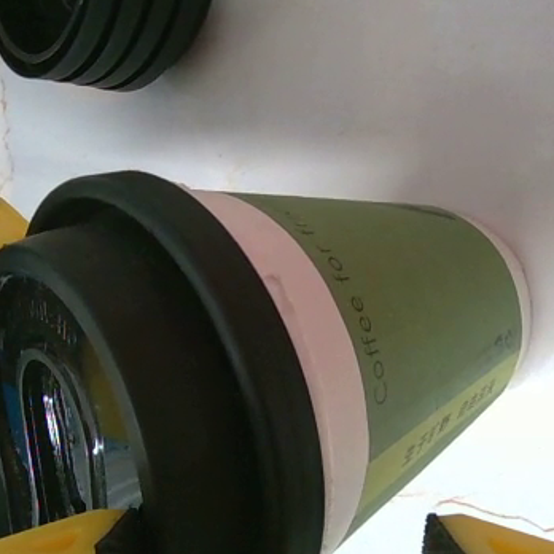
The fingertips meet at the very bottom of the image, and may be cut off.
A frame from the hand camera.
Q: camera view, up or down, to get the fingers pointed at the black lid at <167, 460>
A: Up
Q: I'd like the distance from the camera to the black lid at <167, 460>. Use inches. No need to be exact.
A: 3 inches
Q: Camera view: the black lid at <167, 460> left or right of the gripper?
A: Left
